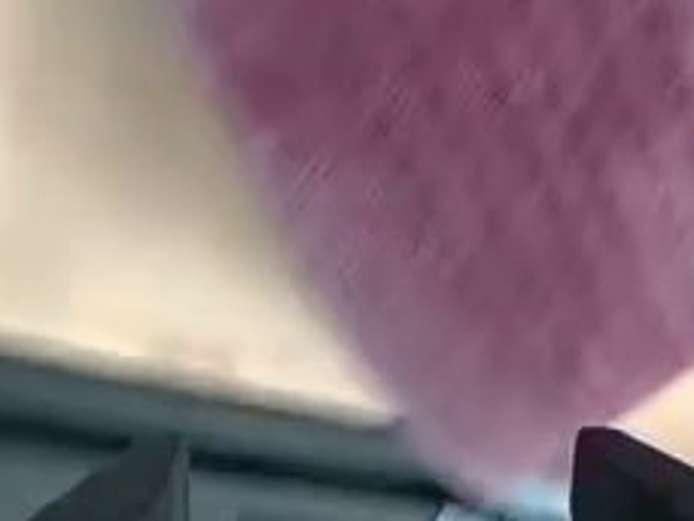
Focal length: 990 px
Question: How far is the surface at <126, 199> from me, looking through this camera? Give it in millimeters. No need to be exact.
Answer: Approx. 124mm.

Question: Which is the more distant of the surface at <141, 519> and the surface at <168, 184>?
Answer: The surface at <168, 184>.

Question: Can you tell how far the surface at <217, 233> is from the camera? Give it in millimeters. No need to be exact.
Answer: Approx. 131mm.

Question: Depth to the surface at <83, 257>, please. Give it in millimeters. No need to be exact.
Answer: Approx. 124mm.

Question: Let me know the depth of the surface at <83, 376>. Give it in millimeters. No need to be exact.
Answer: Approx. 131mm.

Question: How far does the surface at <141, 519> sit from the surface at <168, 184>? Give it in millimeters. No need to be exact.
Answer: Approx. 54mm.

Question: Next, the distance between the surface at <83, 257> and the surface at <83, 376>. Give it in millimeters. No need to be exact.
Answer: Approx. 17mm.

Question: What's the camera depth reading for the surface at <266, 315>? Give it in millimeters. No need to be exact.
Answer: Approx. 140mm.

